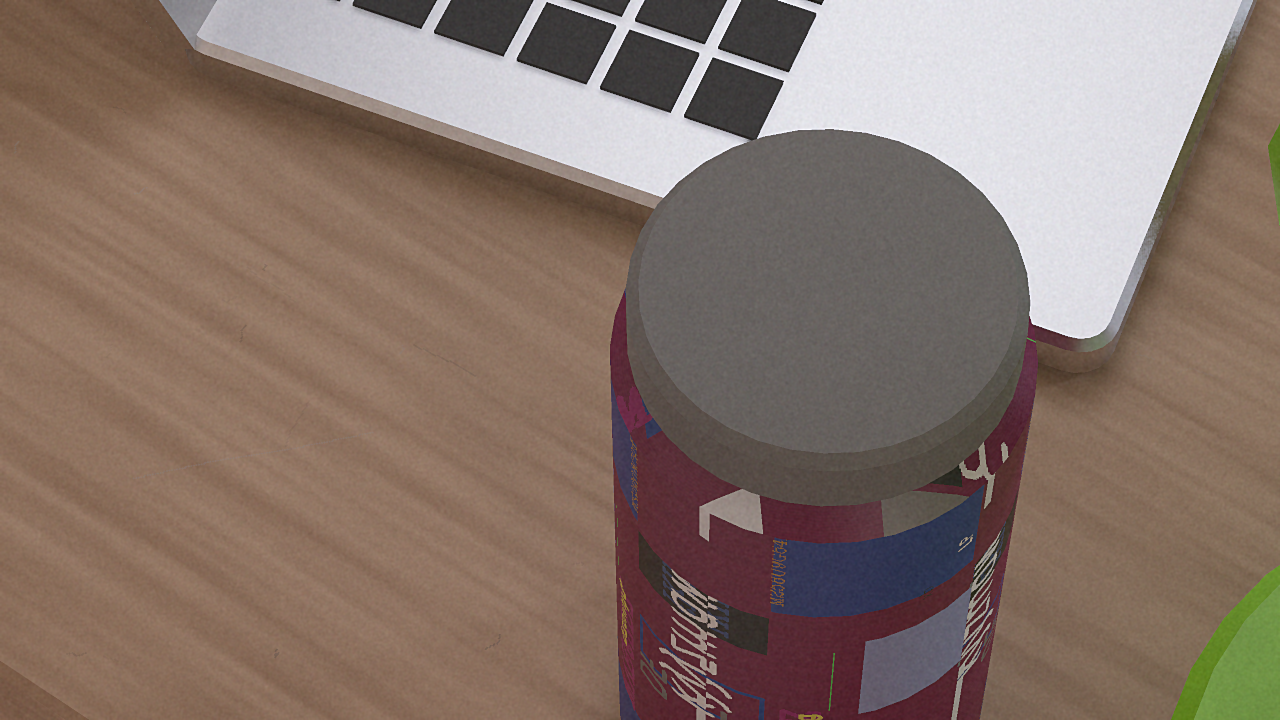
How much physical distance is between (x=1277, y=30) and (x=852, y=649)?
23.9cm

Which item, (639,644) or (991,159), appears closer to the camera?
(639,644)

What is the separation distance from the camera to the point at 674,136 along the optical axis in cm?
74.5

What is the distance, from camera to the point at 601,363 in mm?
731

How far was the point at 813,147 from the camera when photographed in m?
0.575

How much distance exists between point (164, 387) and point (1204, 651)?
21.7cm

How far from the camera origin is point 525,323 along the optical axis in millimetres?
736

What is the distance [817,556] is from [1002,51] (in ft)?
0.720

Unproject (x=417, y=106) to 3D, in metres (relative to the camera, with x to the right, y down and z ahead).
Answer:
(-0.046, -0.053, 0.750)

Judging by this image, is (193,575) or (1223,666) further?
(193,575)

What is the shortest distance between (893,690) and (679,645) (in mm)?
37

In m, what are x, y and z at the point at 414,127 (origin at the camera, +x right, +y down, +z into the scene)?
(-0.047, -0.049, 0.750)

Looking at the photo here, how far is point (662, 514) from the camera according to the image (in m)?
0.578

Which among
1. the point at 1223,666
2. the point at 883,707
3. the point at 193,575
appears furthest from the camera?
the point at 193,575

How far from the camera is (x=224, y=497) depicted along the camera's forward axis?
2.347 feet

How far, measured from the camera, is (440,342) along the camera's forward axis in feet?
2.408

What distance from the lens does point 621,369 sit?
0.575 m

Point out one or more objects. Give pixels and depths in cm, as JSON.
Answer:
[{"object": "jar", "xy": [817, 436], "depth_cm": 54.8}]
